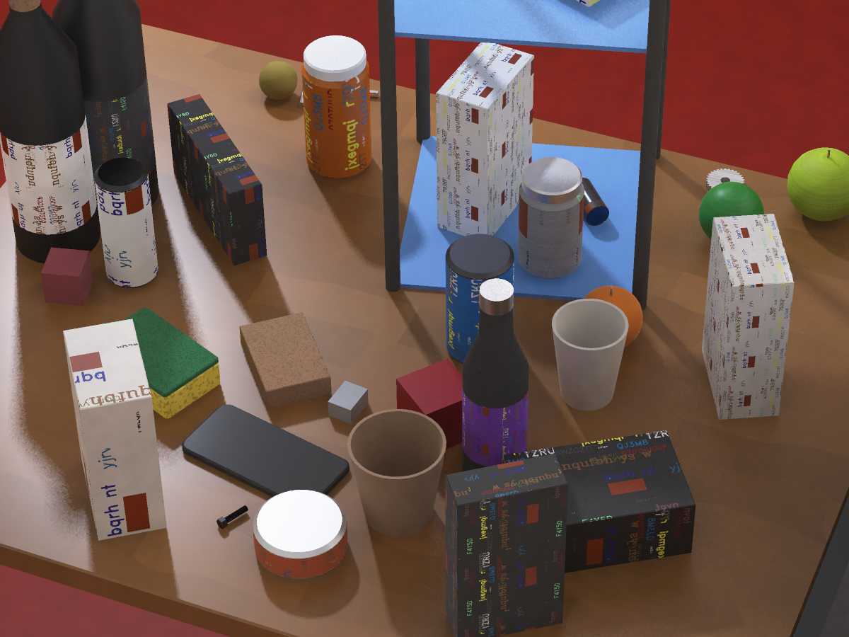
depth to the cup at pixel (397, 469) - 233 centimeters
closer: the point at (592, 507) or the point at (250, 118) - the point at (592, 507)
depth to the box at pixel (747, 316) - 232 centimeters
